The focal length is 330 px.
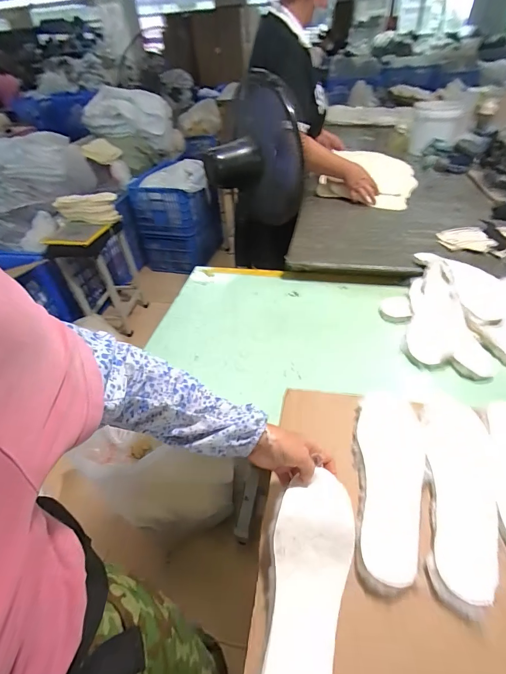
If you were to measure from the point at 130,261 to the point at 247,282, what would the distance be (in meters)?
1.32

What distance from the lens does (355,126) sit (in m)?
2.08

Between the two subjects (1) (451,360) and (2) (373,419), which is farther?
(1) (451,360)

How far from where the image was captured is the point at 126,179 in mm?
1990

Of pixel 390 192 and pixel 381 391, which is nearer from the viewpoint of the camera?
pixel 381 391

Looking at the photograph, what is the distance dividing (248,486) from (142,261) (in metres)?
1.68

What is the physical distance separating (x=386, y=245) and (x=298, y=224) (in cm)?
28.8

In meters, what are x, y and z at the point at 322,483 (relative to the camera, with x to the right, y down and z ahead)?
(0.090, 0.190, 0.427)

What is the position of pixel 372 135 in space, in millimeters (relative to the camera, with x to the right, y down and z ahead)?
(755, -1276, 2089)

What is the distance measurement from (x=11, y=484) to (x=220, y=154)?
940 mm

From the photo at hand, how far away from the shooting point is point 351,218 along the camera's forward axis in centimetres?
108.5

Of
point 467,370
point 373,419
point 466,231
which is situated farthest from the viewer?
point 466,231

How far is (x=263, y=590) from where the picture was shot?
0.39m

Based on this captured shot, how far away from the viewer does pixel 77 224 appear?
1601 millimetres

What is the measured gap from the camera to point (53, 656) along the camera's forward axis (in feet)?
0.76

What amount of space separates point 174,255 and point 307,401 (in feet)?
6.08

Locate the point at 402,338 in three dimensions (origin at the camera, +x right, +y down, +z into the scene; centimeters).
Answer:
(30.9, 0.3, 68.3)

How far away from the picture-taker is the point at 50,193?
1647 mm

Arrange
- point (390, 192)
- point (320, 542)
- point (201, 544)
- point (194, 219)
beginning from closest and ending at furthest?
point (320, 542) → point (201, 544) → point (390, 192) → point (194, 219)

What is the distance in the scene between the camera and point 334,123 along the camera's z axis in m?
2.16

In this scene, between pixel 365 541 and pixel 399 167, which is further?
pixel 399 167

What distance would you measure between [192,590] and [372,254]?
1111 millimetres

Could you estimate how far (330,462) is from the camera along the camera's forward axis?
17.29 inches
